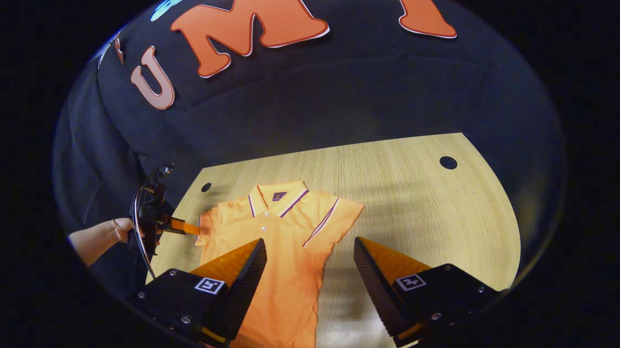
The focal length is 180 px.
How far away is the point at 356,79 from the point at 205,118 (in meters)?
0.482

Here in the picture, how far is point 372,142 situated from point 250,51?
1.513 feet

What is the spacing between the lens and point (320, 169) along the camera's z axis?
502 mm

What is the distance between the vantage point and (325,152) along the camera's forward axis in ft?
1.819

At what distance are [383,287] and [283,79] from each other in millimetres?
460

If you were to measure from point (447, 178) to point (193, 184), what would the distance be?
0.930 meters

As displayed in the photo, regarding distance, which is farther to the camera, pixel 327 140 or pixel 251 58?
pixel 327 140

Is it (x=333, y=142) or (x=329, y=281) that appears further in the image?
(x=333, y=142)

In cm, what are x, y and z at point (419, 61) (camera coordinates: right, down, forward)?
(26.3, -29.7, 26.5)

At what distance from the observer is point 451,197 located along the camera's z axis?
11.58 inches

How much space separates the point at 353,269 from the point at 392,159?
1.092ft

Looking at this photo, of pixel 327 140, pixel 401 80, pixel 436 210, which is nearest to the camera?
pixel 436 210

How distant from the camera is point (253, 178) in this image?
22.15 inches

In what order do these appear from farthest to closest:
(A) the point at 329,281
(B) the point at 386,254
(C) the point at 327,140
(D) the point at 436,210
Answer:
(C) the point at 327,140 > (D) the point at 436,210 > (A) the point at 329,281 > (B) the point at 386,254

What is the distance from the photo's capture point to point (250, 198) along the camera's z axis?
473 mm

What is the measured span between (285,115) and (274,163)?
20.1cm

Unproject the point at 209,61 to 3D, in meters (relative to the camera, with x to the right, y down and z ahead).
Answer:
(-0.262, -0.338, 0.309)

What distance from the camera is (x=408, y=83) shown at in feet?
1.069

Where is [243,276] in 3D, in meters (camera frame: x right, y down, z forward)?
(-0.040, 0.073, 0.085)

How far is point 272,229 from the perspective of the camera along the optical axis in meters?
0.382

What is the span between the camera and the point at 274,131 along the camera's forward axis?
0.524 metres

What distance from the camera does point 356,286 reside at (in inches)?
9.24

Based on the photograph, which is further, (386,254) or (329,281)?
(329,281)
